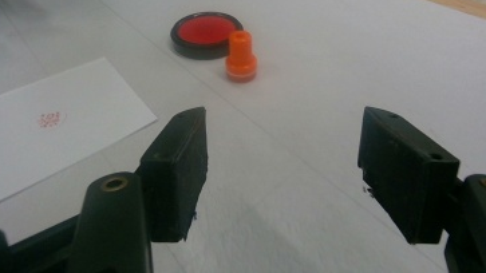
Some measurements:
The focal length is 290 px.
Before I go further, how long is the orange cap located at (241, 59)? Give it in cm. 3.9 cm.
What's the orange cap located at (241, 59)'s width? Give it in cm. 2.2 cm.
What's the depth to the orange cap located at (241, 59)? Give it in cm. 23.0 cm.
